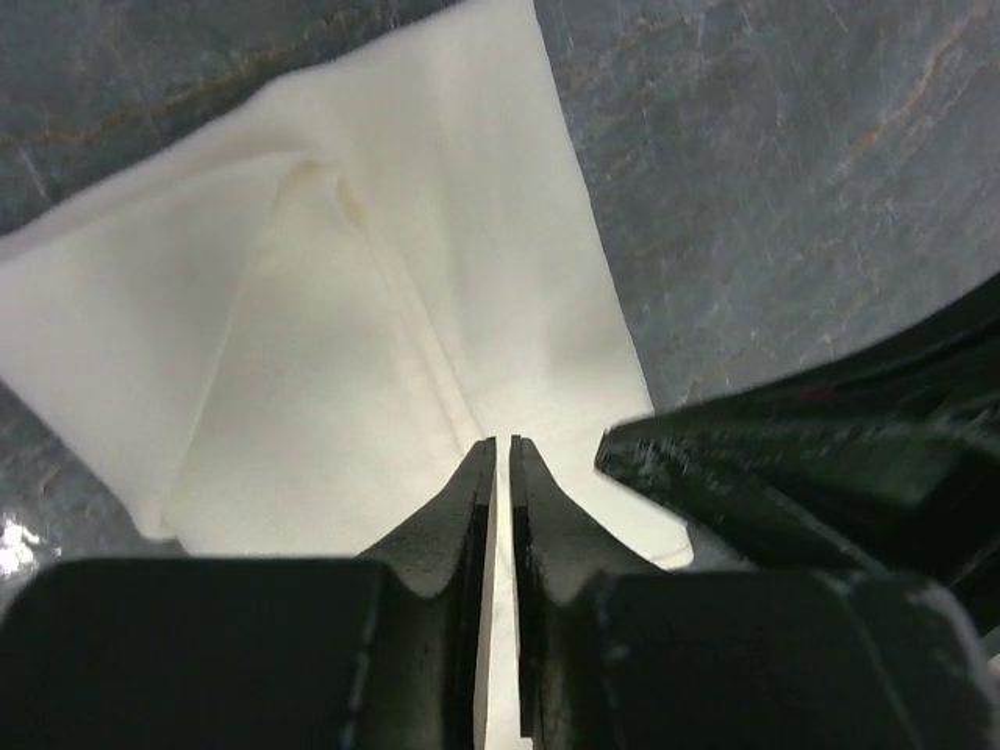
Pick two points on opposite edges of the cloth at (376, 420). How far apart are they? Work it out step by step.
True size ≈ 17.5 cm
Edge pixels: (134, 520), (623, 319)
Size in the image = sqrt((623 - 134)^2 + (520 - 319)^2) = 529 px
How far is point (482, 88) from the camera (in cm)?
17.7
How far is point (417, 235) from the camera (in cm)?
17.7
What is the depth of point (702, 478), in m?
0.159
